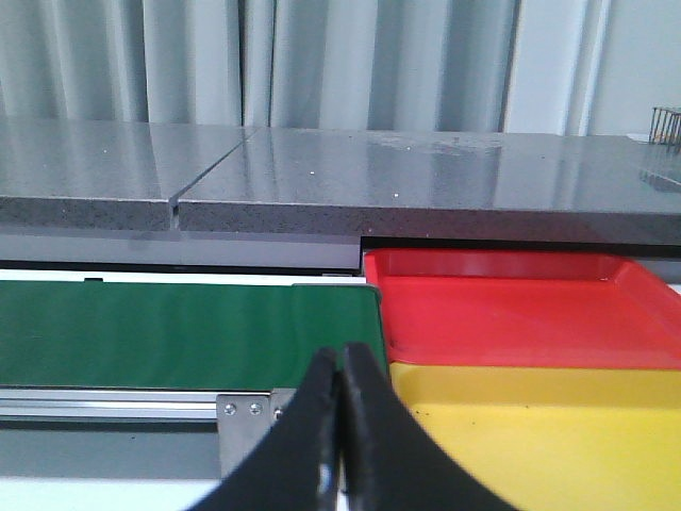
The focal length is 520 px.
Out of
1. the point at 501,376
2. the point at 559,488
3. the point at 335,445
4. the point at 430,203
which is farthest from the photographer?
the point at 430,203

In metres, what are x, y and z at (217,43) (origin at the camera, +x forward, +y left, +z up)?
(1.187, 0.269, 0.450)

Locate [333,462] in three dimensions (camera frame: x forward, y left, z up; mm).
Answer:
(74, 1, -31)

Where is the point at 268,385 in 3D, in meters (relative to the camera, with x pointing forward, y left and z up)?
(0.333, 0.043, -0.090)

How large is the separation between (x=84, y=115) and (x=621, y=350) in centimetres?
123.9

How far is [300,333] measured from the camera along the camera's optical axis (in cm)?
39.3

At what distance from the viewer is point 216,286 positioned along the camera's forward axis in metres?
0.462

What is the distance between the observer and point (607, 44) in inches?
44.49

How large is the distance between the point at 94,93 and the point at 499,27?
3.113 ft

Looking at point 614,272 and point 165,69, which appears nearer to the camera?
point 614,272

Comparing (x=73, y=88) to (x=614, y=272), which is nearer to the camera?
(x=614, y=272)

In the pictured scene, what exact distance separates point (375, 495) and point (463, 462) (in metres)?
0.334

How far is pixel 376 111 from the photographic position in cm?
125.7

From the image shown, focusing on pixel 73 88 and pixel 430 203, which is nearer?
pixel 430 203

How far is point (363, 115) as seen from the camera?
1248mm

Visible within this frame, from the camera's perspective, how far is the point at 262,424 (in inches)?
13.02

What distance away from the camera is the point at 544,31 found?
1134mm

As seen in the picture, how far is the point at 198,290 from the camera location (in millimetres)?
455

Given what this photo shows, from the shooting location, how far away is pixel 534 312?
56.7 cm

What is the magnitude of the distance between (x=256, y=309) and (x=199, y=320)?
0.151 ft

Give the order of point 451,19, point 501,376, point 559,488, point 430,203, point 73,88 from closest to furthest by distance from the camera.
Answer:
point 559,488 < point 501,376 < point 430,203 < point 451,19 < point 73,88

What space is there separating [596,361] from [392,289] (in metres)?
0.243

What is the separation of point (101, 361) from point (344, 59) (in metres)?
1.029
